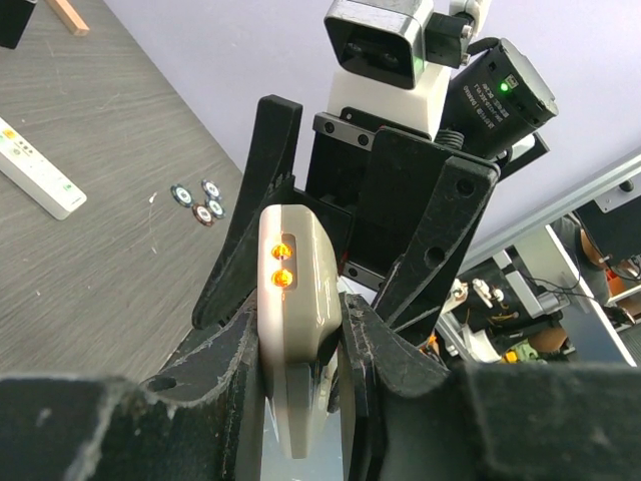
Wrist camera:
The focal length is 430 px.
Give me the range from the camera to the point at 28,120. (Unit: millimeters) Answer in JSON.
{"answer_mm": 470}
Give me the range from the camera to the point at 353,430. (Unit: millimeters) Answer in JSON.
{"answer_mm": 91}
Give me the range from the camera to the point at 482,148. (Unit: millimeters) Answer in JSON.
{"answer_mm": 254}
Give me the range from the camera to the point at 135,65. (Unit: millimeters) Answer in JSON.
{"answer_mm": 731}
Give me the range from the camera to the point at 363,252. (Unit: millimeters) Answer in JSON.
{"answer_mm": 244}
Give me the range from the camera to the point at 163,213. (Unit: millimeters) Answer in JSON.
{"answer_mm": 576}
